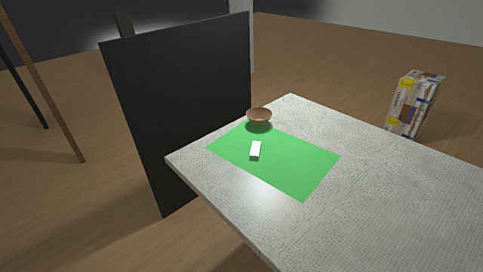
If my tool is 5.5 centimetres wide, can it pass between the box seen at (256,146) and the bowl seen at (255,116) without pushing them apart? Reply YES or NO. YES
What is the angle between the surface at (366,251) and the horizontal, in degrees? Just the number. 0
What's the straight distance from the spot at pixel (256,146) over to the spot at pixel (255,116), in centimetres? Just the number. 21.0
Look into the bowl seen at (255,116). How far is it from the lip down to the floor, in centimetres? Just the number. 4.3
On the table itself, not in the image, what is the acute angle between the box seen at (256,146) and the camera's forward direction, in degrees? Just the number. 11
